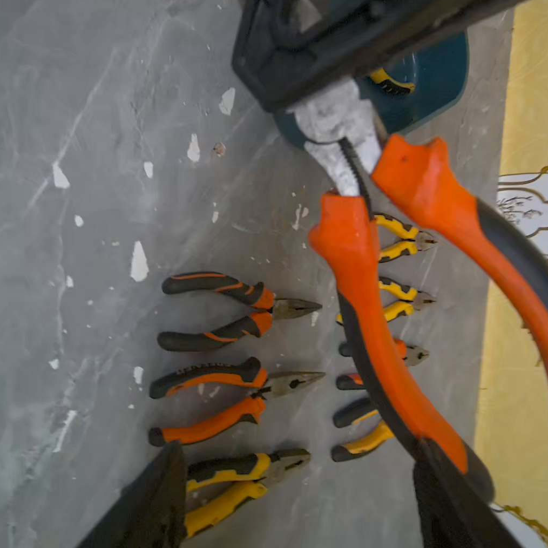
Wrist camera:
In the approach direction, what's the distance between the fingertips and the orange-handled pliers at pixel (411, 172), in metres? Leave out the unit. 0.040
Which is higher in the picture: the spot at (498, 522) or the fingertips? the fingertips
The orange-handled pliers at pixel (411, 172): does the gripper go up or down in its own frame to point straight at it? up
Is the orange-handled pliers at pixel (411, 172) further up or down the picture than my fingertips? up
